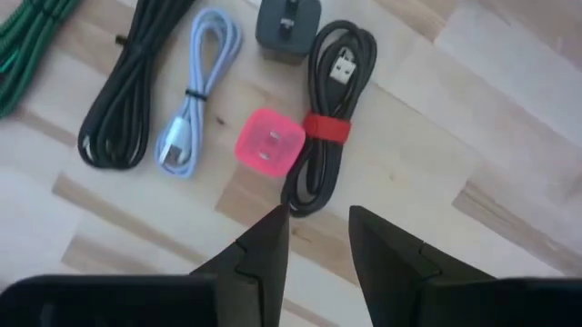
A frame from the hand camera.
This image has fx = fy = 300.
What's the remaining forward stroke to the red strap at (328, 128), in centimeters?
8.1 cm

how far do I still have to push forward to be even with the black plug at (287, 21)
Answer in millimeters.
76 mm

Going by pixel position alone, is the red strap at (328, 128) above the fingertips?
yes

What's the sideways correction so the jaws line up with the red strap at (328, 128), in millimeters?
right by 11 mm

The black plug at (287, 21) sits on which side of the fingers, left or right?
left

